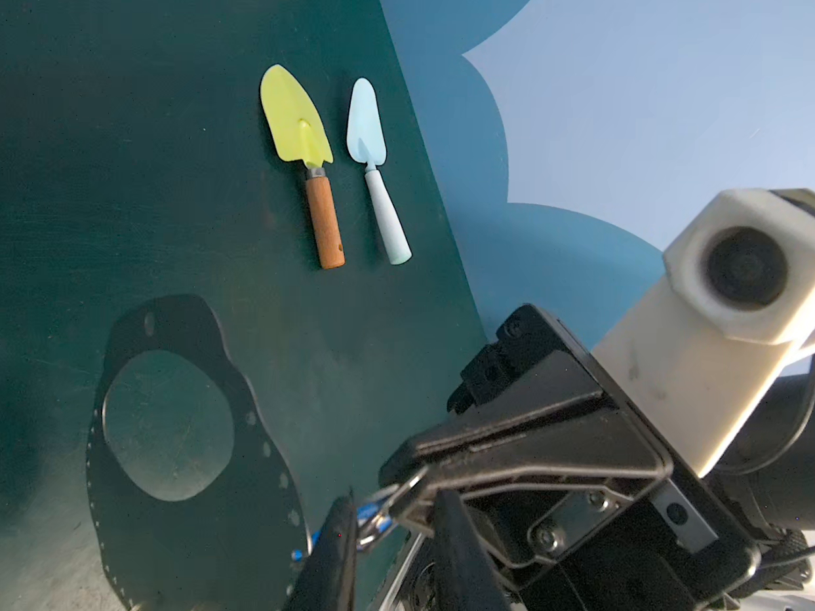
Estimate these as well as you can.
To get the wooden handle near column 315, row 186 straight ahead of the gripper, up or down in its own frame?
down
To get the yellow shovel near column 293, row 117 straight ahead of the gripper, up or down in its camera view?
up
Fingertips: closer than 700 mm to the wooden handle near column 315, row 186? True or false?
true
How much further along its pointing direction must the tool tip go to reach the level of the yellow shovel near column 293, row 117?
360 mm
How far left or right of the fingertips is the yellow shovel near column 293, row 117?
left: 89 mm
